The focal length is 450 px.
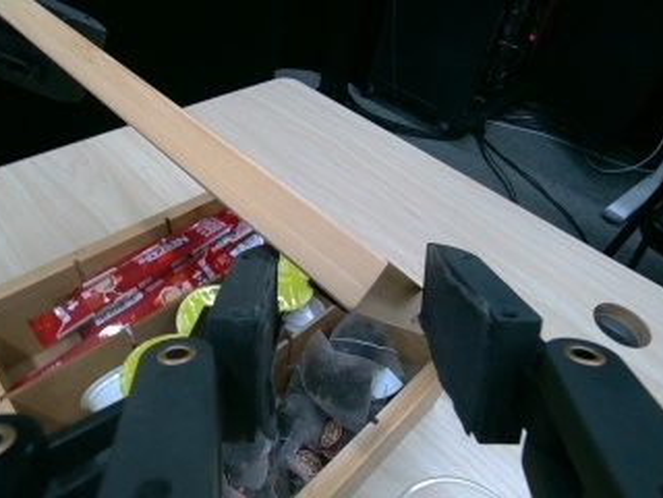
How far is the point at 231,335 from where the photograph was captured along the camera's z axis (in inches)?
2.83

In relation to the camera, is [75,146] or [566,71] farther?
[566,71]

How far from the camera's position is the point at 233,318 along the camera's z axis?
0.072 metres

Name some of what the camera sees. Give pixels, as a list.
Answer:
- lid [216,173]

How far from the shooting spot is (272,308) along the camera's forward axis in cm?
8.5

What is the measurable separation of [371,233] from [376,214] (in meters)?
0.031

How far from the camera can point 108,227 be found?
0.421 meters

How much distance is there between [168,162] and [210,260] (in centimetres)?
24.5

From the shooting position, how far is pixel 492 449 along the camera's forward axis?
0.322 meters

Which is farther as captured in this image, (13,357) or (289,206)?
(13,357)

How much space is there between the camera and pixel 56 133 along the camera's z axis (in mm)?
932

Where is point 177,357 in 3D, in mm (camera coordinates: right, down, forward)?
(-24, 17, 69)

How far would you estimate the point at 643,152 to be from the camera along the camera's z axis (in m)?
1.886

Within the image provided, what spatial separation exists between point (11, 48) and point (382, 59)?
65.91 inches

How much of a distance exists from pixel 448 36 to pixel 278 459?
1604 mm

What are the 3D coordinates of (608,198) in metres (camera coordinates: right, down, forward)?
(1.040, -0.191, 1.735)

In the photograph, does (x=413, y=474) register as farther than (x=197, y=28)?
No

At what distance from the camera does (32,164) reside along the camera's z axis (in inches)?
18.53
